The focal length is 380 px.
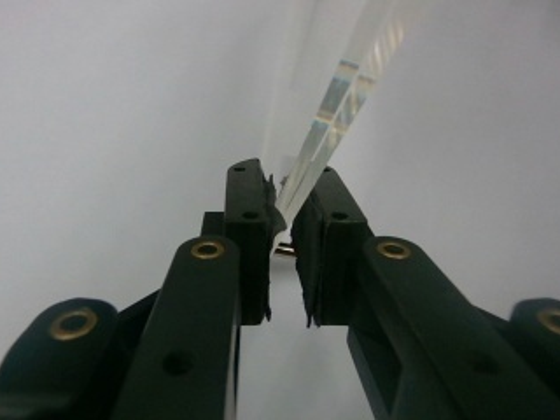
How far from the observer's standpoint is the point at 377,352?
81mm

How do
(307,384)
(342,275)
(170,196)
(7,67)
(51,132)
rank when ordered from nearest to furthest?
(342,275) < (307,384) < (170,196) < (51,132) < (7,67)

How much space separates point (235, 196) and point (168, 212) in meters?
0.08

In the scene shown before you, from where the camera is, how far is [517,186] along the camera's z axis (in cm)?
17.0

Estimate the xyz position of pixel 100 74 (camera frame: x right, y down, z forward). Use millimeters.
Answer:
(-103, -78, 210)

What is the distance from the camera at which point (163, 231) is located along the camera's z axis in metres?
0.16

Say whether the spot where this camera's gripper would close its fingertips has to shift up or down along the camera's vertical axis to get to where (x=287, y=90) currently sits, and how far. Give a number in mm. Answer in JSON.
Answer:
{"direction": "up", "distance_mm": 55}

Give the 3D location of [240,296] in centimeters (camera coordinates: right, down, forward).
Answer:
(-0.8, 1.8, 7.8)

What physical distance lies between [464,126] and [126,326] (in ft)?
0.58

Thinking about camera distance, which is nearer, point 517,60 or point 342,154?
point 342,154

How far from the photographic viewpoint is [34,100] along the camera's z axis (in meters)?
0.20

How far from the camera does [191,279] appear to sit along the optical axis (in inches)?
2.76

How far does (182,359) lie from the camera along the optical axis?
2.16 inches

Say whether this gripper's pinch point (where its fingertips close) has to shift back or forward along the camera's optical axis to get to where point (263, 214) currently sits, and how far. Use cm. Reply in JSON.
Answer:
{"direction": "back", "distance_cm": 2.0}

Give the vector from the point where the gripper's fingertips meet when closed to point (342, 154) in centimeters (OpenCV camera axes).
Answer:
(3.1, -2.1, 7.2)

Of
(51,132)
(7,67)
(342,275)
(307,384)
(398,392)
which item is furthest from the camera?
(7,67)

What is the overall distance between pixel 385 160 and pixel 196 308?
13.6cm

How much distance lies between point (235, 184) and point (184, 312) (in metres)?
0.05

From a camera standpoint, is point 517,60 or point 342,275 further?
point 517,60

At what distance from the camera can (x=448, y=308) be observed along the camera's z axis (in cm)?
6.5

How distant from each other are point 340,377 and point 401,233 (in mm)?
62

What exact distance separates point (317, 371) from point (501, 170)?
0.12 m

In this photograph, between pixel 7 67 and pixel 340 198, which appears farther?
pixel 7 67

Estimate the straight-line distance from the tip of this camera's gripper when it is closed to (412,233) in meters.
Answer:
0.08

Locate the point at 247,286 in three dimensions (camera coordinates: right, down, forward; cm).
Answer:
(-0.8, 1.8, 8.8)

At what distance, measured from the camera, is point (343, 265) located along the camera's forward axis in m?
0.09

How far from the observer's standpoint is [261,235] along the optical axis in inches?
3.38
